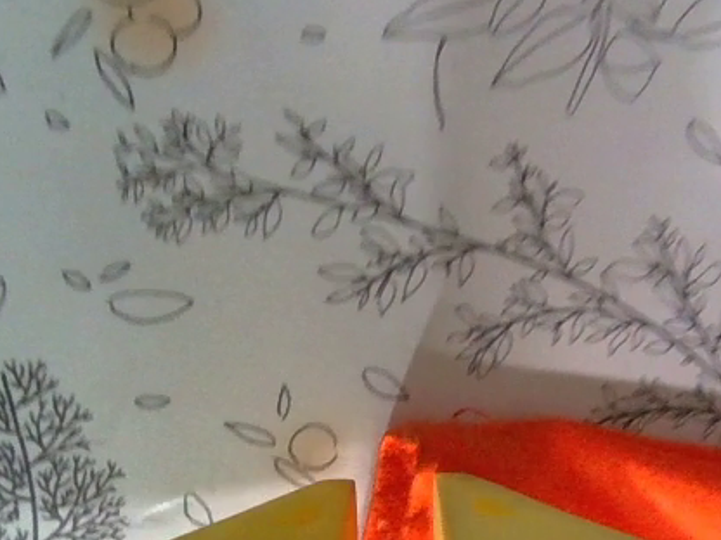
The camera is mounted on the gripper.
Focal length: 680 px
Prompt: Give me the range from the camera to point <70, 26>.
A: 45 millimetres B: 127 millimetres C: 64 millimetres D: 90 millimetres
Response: D

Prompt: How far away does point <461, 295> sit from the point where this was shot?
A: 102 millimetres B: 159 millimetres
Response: A

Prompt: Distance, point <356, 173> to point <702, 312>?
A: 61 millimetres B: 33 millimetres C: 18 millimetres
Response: A

